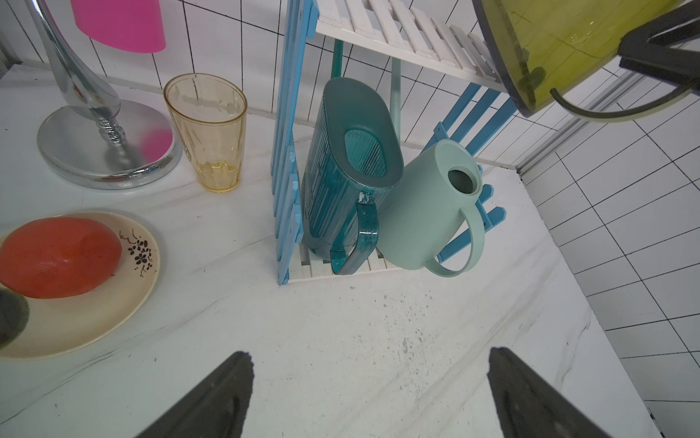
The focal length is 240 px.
distance from the surface at (70, 169) to the surface at (619, 56) is roughly 56.9 centimeters
distance from the surface at (222, 125) to the surface at (611, 219) is roughly 84.4 centimeters
distance from the surface at (447, 337) to the surface at (525, 212) is roughly 48.5 centimeters
The camera sees the surface at (611, 219) at a depth of 60.0 centimeters.
Measured from the camera, the farther of the surface at (525, 212) and the surface at (447, 337) is the surface at (525, 212).
In terms of distance to the camera, between the surface at (619, 56) and the surface at (571, 81) the larger belongs to the surface at (571, 81).
